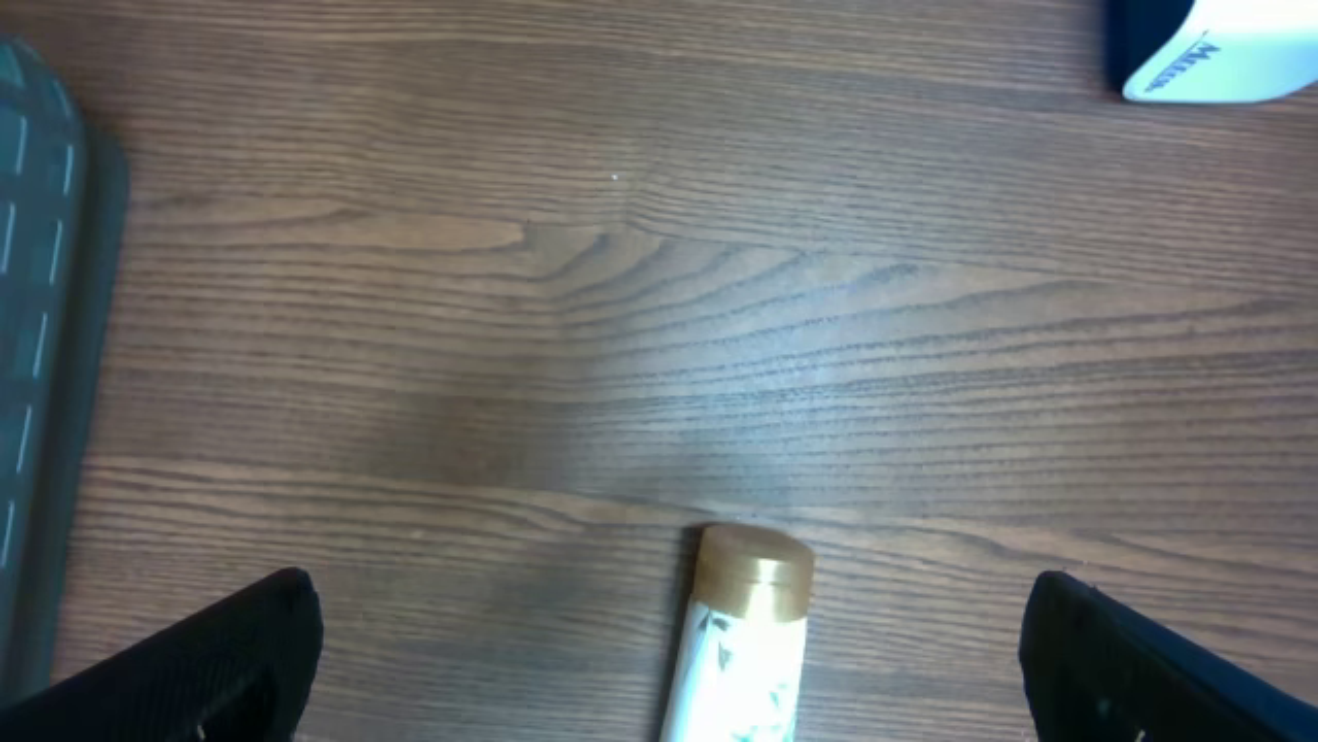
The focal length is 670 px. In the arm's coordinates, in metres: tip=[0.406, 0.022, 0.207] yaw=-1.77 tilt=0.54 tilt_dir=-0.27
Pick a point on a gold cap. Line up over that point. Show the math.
Gold cap: at (752, 563)
Spot straight below the gripper: (638, 485)
Offset right in the image ≈ 0.044 m
Offset up in the image ≈ -0.026 m
Image right, in the arm's axes = (cos(yaw), sin(yaw)) = (cos(-1.77), sin(-1.77)) = (-0.198, -0.980)
Image up, in the arm's axes = (-sin(yaw), cos(yaw)) = (0.980, -0.198)
Move = offset right × image right + offset up × image up = 0.044 × (-0.198, -0.980) + (-0.026) × (0.980, -0.198) = (-0.034, -0.038) m
Goal = tip + move = (0.406, 0.022) + (-0.034, -0.038) = (0.372, -0.016) m
Length of the move = √((-0.034)² + (-0.038)²) = 0.051 m
Lined up before moving (within 0.02 m)? 0.051 ≥ 0.02, so no
